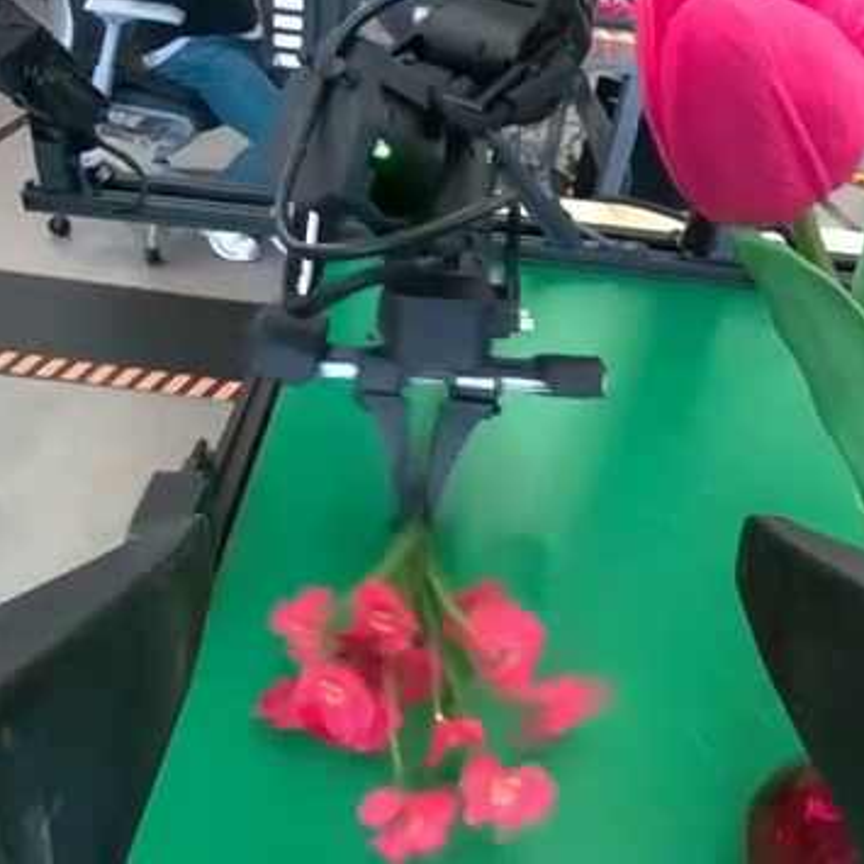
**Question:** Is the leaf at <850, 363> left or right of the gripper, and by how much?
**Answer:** 8.1 centimeters to the right.

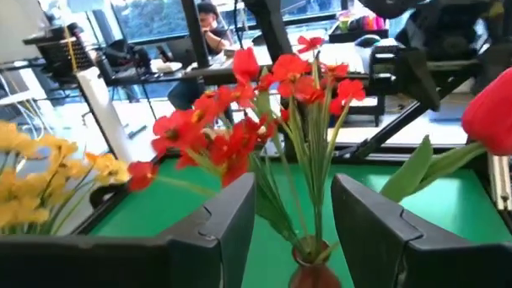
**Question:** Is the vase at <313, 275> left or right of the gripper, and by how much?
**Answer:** 3.8 centimeters to the right.

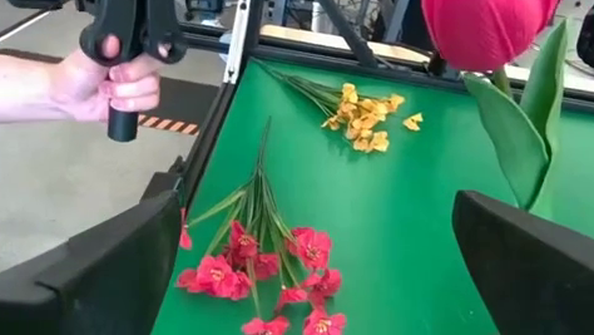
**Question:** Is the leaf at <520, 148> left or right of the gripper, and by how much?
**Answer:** 8.8 centimeters to the right.

